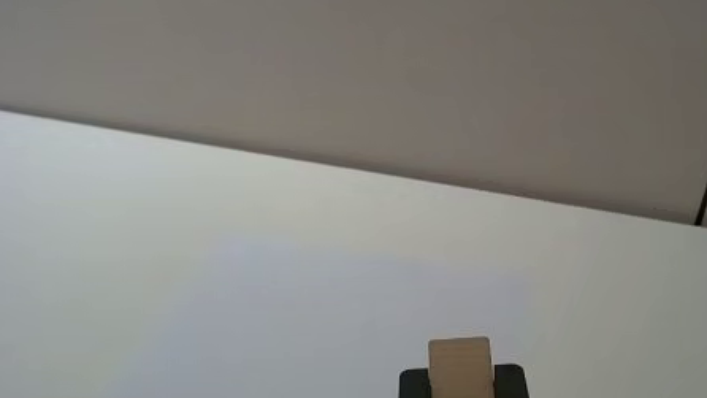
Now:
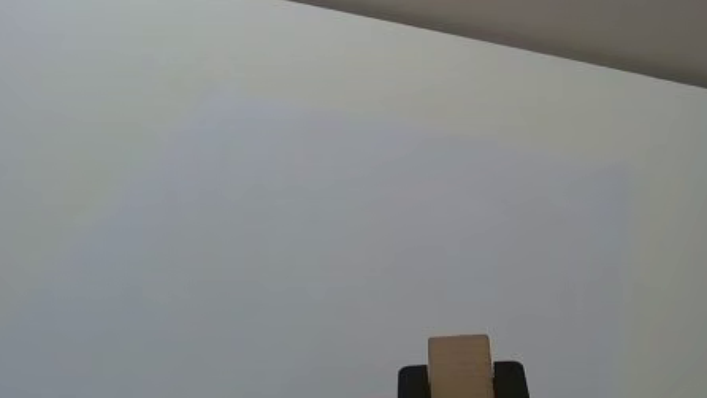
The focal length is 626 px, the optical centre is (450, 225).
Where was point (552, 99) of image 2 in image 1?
[474, 222]
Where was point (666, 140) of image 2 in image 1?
[555, 248]
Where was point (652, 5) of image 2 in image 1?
[543, 151]
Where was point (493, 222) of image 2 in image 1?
[432, 313]
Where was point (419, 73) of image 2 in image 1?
[378, 209]
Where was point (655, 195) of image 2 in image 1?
[546, 288]
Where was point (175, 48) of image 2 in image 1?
[200, 199]
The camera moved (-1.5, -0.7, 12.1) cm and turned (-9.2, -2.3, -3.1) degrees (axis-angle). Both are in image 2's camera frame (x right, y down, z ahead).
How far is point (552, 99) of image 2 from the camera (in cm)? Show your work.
Same point in image 1: (474, 222)
Lens distortion: small
Corrected for the turn = (474, 222) rotated by (9.2, 2.3, 3.1) degrees = (503, 122)
Shift in x = 503 - 552 = -49 px
Pixels from centre = 503 - 450 = 53 px
Depth = (focal length × move right - pixels from centre × move ahead) / shift = (626 × (-1.5) - 53 × 12.1) / (-49) = (-939 - 641.3) / (-49) = -1580.3 / (-49) = 32.3 cm
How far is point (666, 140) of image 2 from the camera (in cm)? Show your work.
Same point in image 1: (555, 248)
Lens distortion: small
Corrected for the turn = (555, 248) rotated by (9.2, 2.3, 3.1) degrees = (583, 153)
Shift in x = 583 - 666 = -83 px
Pixels from centre = 583 - 450 = 133 px
Depth = (focal length × move right - pixels from centre × move ahead) / shift = (626 × (-1.5) - 133 × 12.1) / (-83) = (-939 - 1609.3) / (-83) = -2548.3 / (-83) = 30.7 cm
